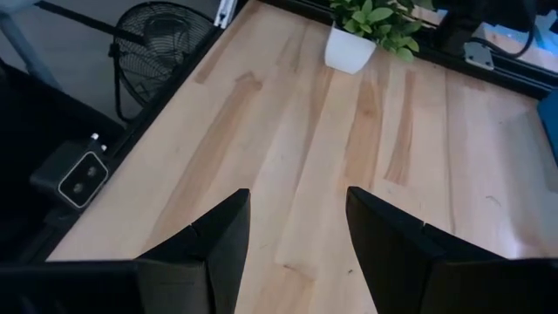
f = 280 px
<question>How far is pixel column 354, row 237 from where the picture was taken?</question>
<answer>~9.9 cm</answer>
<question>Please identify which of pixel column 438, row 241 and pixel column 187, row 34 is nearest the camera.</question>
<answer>pixel column 438, row 241</answer>
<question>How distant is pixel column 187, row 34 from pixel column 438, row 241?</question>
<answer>~114.2 cm</answer>
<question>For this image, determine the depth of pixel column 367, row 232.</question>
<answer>~8.8 cm</answer>
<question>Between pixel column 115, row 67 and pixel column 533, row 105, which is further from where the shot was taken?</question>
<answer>pixel column 115, row 67</answer>
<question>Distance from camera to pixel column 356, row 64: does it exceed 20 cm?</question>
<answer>yes</answer>
